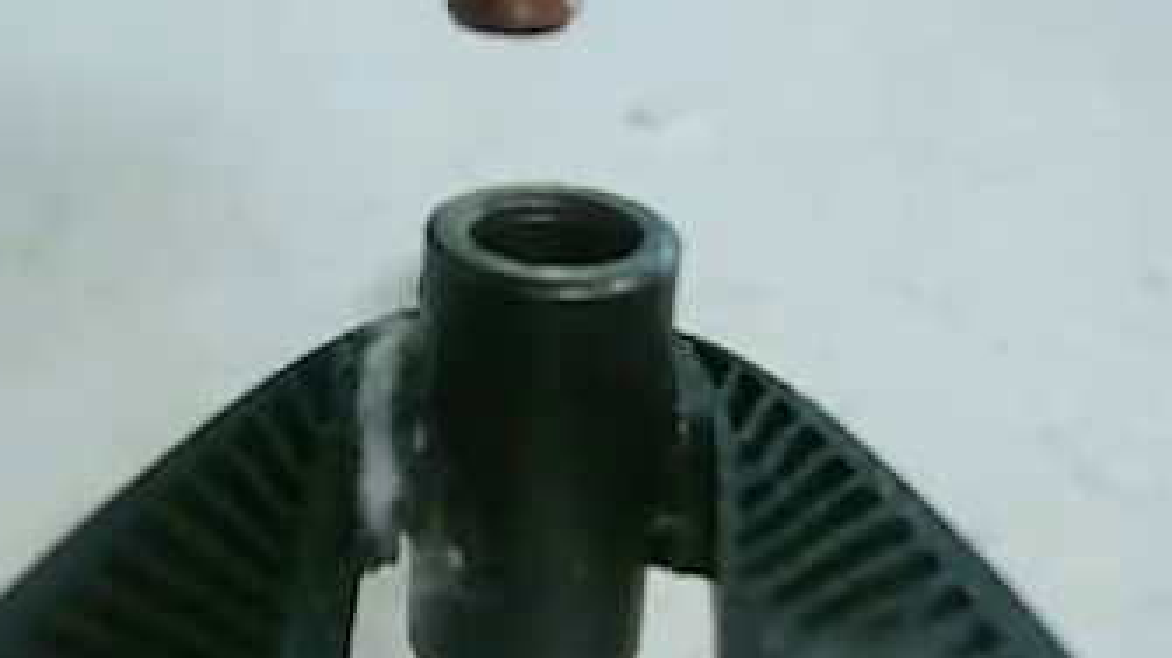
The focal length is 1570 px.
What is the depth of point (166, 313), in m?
0.286
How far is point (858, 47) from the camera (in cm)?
38.9
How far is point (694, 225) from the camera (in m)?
0.325
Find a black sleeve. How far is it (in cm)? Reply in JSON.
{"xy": [537, 425], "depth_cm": 11.9}
